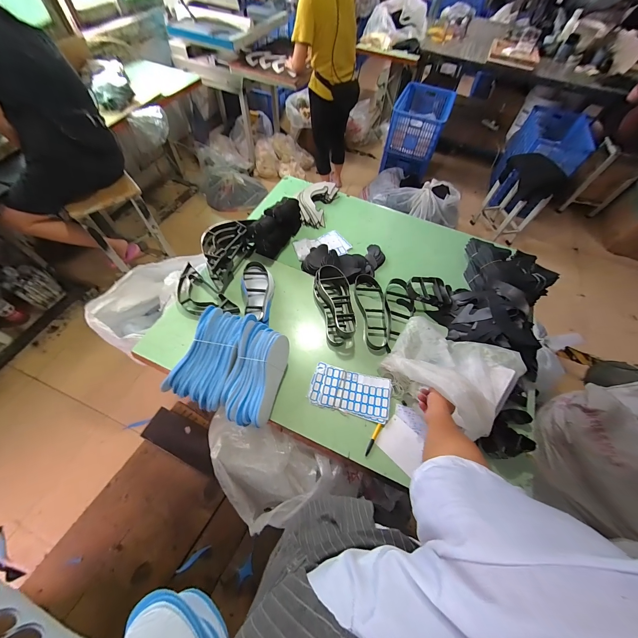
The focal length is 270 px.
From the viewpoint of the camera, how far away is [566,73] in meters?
1.589

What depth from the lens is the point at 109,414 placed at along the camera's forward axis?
4.537 feet

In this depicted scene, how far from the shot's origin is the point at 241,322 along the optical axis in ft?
2.550

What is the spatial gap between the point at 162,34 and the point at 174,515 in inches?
115.17

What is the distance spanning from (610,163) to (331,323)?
175.9 centimetres

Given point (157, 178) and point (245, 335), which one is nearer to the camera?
point (245, 335)

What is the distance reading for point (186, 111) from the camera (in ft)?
7.184

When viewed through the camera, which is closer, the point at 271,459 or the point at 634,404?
the point at 271,459

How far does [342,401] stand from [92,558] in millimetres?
1165

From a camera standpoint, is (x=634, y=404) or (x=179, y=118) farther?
(x=179, y=118)

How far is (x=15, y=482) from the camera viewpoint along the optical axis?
124.6 cm

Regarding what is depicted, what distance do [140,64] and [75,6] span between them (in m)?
0.389

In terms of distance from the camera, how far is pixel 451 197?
1664 mm

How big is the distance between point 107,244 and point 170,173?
111.1 cm

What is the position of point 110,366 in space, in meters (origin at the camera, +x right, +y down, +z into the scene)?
(-1.134, 0.256, 1.460)

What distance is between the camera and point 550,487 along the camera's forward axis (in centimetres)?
112.7

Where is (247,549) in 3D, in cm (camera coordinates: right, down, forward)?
(-28.9, 93.1, 108.4)

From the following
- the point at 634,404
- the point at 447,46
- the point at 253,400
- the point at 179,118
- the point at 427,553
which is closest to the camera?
the point at 427,553

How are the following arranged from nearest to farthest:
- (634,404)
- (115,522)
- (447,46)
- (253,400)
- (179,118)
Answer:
(253,400)
(115,522)
(634,404)
(447,46)
(179,118)

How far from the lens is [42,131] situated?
111.6cm

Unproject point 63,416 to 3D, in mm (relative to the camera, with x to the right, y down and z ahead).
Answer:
(-1314, 500, 1380)

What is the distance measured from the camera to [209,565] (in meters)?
1.001

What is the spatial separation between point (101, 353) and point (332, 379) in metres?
1.415
